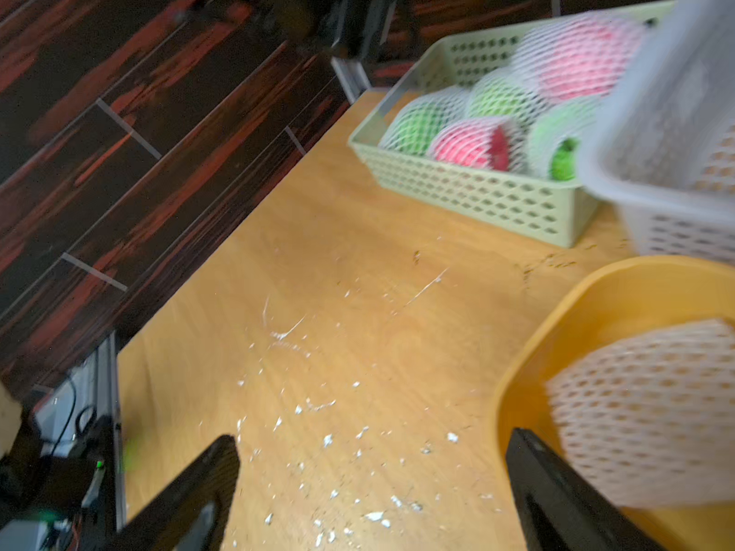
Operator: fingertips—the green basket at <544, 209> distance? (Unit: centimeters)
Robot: 24.0 cm, roughly.
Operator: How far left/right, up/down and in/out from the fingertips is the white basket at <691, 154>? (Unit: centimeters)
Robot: To get to the white basket at <691, 154>: 26.6 cm to the right, 5.6 cm up and 20.9 cm forward.
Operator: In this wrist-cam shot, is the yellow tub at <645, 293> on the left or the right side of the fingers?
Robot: Right, no doubt.
